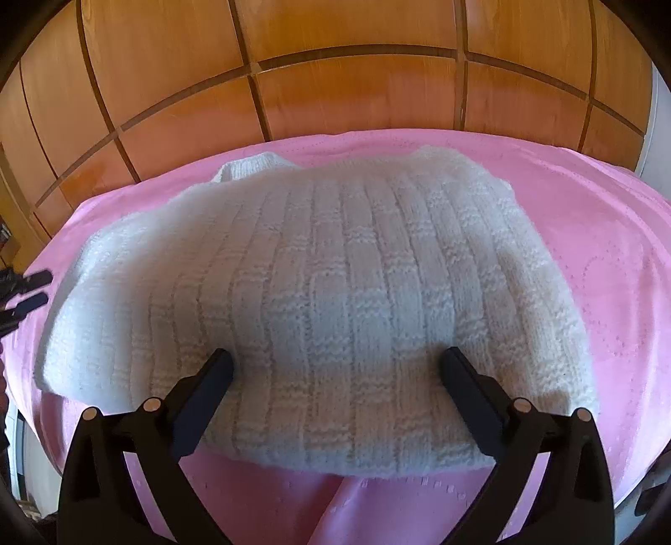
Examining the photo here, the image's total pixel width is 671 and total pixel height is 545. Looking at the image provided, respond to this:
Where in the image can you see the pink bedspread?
[608, 260]

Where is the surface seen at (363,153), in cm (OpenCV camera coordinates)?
(4.0, -17.4, 32.1)

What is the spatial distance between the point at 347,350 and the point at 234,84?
510 millimetres

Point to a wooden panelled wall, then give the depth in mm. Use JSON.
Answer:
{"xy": [336, 84], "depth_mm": 366}

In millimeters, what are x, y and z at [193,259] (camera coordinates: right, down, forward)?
(-82, -13, 135)

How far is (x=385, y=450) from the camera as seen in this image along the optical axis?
0.272 ft

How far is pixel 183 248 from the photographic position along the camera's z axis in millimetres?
146

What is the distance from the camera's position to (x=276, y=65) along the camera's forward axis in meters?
0.334

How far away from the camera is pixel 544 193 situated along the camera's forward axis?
0.221 meters

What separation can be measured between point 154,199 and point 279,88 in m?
0.298

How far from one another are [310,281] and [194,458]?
0.117 metres

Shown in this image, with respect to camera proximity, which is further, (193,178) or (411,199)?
(193,178)

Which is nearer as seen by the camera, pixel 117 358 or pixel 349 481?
pixel 349 481

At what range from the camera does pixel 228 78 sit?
345mm

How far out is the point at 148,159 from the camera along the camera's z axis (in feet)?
1.513

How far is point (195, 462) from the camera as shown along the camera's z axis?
100 mm

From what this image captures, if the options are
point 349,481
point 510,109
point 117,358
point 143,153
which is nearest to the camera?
point 349,481

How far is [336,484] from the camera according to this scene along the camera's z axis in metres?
0.091

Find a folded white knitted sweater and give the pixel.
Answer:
(327,294)

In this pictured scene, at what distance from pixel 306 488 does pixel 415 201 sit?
0.163 meters
